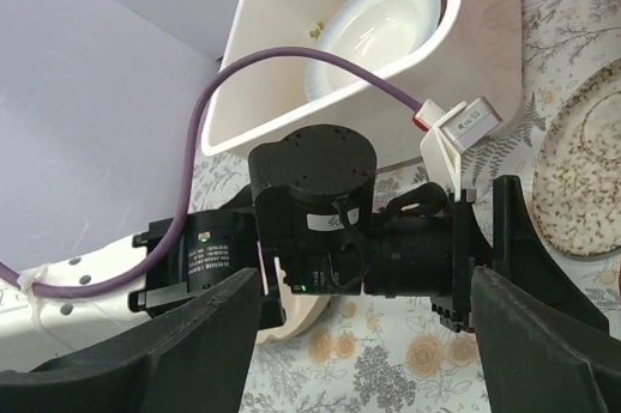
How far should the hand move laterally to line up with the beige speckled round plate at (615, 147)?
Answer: It's 0.203 metres to the right.
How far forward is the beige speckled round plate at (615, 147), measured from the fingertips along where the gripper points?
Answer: About 0.213 metres along the axis.
